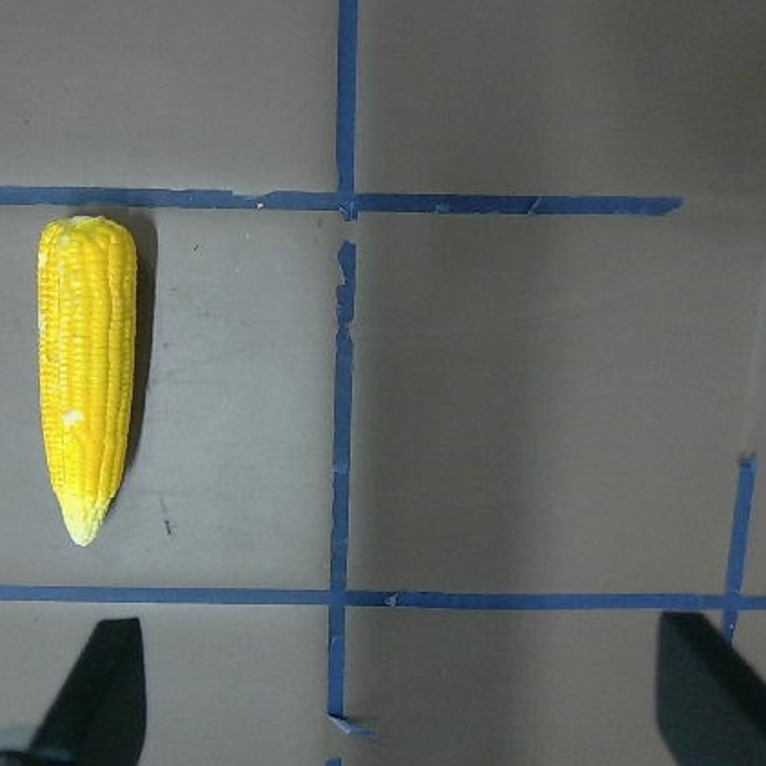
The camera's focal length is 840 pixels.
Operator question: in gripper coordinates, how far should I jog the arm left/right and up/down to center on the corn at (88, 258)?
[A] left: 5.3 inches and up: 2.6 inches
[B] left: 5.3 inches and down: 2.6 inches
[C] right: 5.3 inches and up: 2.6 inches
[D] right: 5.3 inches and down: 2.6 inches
A
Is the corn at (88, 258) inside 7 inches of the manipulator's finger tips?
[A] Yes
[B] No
B
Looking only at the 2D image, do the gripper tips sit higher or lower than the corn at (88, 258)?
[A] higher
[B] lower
B
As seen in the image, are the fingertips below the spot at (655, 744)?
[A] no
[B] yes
A
